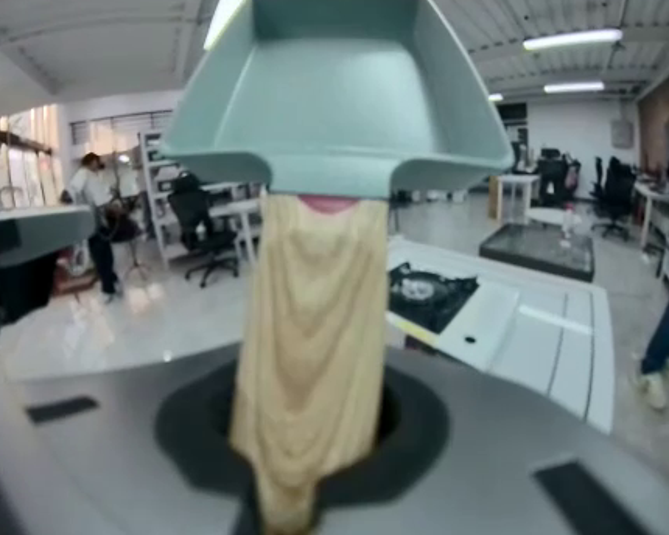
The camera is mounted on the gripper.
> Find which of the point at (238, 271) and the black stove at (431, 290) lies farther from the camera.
The point at (238, 271) is farther.
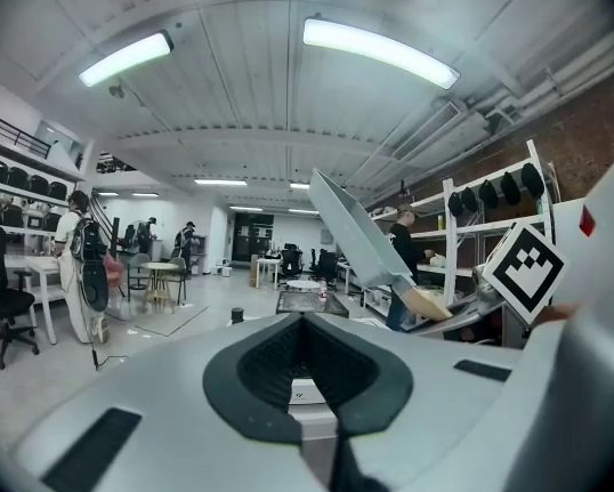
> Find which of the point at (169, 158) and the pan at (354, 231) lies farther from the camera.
The point at (169, 158) is farther.
